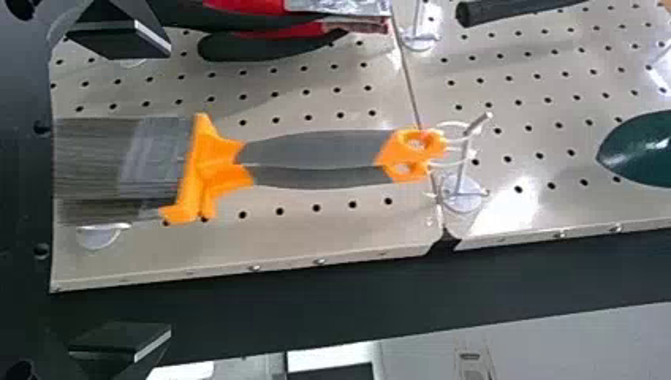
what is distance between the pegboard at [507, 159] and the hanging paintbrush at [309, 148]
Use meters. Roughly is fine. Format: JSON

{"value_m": 0.20}

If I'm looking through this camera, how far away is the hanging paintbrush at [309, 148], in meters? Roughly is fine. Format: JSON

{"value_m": 0.19}

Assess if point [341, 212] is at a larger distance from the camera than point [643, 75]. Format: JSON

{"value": false}

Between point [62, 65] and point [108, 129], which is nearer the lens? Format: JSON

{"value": "point [108, 129]"}

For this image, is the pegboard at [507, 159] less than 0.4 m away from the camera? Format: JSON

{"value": true}

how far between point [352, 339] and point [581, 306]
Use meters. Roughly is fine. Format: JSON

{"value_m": 0.19}

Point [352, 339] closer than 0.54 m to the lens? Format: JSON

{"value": true}

